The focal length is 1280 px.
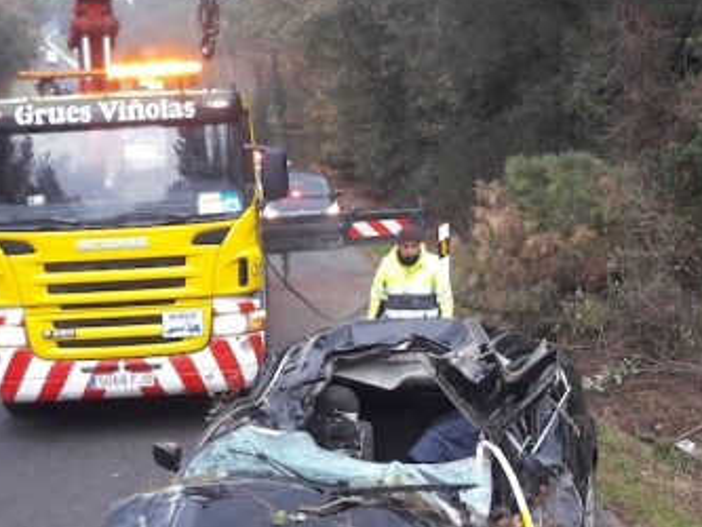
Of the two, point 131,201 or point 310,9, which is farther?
point 310,9

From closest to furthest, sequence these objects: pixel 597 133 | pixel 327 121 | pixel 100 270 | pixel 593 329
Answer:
pixel 100 270 < pixel 593 329 < pixel 597 133 < pixel 327 121

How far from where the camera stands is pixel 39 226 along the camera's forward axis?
984 centimetres

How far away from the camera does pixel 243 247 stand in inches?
396

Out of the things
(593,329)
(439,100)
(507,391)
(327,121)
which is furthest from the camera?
(327,121)

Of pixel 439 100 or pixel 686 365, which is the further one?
pixel 439 100

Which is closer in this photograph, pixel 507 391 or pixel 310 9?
pixel 507 391

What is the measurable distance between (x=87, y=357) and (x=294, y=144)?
40.1 meters

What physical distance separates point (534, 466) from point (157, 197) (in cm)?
501

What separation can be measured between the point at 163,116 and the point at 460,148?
14.9 m

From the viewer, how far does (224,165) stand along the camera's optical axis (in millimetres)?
10256

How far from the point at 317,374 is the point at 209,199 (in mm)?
3919

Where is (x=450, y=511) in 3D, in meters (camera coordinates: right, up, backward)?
(0.38, -0.96, -4.96)

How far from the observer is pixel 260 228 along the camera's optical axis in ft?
36.3

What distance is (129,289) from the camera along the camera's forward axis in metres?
9.81

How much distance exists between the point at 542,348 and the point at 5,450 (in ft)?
15.1

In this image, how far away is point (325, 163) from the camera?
42.5 metres

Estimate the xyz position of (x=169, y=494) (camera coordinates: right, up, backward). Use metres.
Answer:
(-0.71, -0.91, -4.97)

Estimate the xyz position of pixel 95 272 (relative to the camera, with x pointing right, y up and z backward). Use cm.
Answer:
(-196, -7, -974)

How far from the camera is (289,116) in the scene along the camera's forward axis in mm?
51618

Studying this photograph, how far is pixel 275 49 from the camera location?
49001 millimetres

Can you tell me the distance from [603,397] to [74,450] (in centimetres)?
448

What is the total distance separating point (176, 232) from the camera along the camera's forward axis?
9.82 meters
